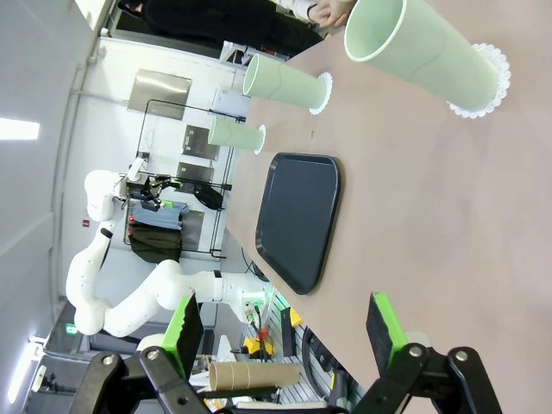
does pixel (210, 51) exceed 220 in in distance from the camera Nope.
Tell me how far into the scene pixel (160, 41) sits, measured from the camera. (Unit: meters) 3.709 m.
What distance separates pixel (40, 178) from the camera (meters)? 2.857 m.
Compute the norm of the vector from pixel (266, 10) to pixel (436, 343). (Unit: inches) 94.7 in.
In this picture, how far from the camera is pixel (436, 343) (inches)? 11.6 in.
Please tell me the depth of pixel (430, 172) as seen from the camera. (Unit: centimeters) 34.4 cm.
